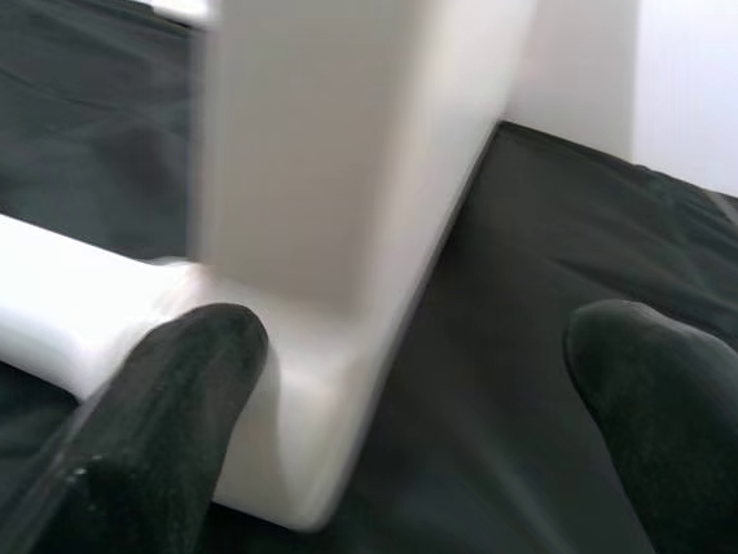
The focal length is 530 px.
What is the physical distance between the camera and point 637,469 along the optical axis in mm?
75

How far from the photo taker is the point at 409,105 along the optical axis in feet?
0.273

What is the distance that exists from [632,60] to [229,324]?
52.6 centimetres

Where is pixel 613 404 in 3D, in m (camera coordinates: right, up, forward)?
(0.039, -0.020, 0.083)

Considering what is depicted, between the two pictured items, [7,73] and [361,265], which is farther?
[7,73]

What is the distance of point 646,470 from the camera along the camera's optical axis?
0.073 m

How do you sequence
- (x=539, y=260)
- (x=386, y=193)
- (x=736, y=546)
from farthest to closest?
(x=539, y=260) > (x=386, y=193) > (x=736, y=546)

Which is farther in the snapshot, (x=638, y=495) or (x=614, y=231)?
(x=614, y=231)

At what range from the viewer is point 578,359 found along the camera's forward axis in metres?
0.095

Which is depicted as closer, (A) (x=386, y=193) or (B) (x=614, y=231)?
(A) (x=386, y=193)

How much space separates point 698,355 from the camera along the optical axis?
69mm

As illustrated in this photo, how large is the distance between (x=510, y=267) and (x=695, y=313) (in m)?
0.107

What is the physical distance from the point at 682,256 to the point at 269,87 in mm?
374

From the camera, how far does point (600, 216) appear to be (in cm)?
39.3

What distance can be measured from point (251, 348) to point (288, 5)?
2.10 inches

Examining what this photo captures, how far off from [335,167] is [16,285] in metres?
0.085

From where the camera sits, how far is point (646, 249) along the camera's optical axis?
0.361 m

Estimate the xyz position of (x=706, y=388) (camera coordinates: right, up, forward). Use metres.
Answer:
(0.043, -0.014, 0.066)

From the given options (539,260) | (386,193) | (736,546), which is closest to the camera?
(736,546)

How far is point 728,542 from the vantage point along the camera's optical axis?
0.199 ft

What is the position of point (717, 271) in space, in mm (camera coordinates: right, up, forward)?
(241, 4, 359)

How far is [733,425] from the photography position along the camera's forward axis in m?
0.061

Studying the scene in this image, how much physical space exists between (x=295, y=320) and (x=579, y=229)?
29.8 centimetres
